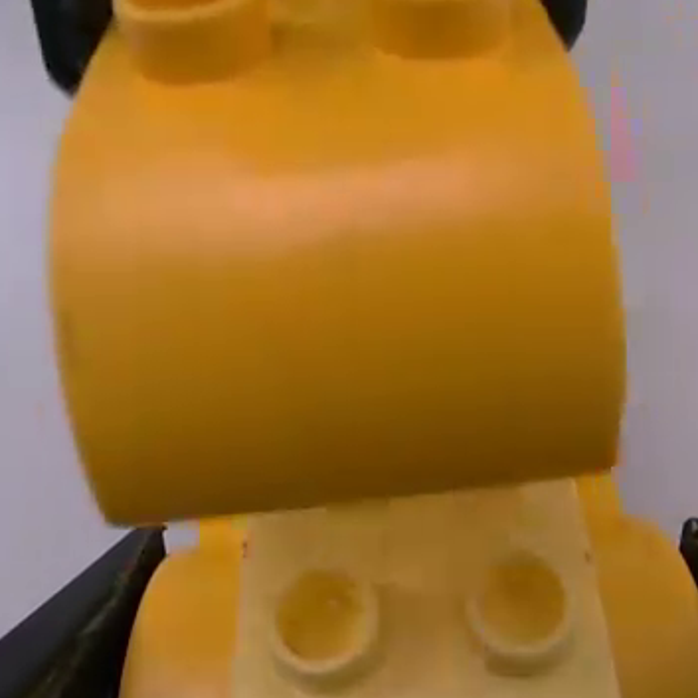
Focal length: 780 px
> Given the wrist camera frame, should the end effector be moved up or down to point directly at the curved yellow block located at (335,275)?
up
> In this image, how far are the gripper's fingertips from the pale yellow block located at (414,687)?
34mm
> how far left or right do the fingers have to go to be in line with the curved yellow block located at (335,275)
left: 6mm
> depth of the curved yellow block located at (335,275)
45mm
